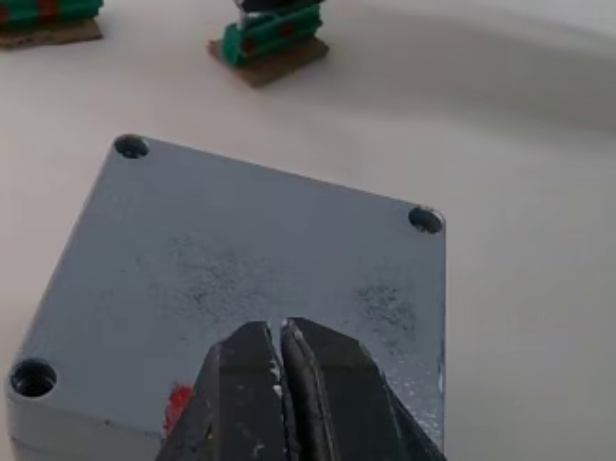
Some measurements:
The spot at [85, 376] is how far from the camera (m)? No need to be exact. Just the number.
0.12
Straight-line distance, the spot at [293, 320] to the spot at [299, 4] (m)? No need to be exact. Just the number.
0.21
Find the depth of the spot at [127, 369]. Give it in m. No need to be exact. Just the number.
0.12
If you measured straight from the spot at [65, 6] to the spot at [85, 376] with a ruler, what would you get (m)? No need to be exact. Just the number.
0.20
